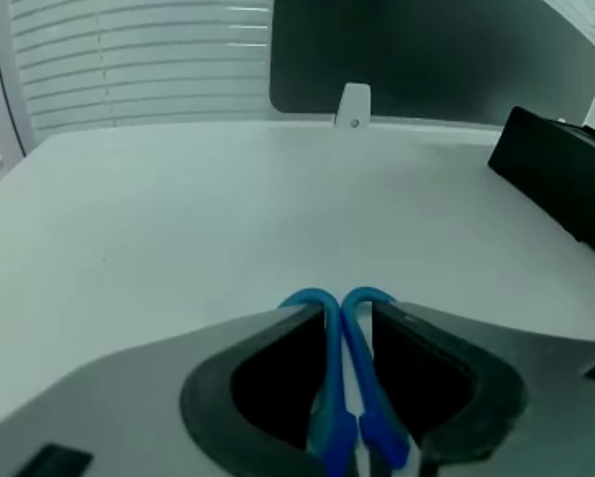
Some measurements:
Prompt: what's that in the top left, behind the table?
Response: white window blinds

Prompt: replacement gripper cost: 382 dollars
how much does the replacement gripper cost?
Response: 382 dollars

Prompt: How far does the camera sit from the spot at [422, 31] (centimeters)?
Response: 20.1 cm

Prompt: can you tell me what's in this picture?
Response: a gripper with blue-tipped fingers is facing a mostly bare white table, with a black box-like object on the right and window blinds and a big dark panel behind it.

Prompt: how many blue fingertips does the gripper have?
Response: two

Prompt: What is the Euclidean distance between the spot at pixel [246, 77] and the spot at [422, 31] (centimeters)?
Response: 22.4 cm

